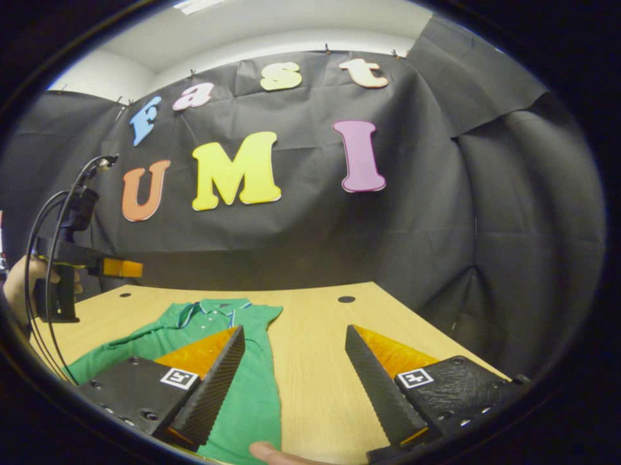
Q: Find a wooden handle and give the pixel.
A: I'd need a view that shows the wooden handle, and this one doesn't.
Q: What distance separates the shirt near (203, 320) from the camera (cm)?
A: 44.4 centimeters or so.
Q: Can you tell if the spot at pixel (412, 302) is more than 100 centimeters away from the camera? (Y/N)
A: N.
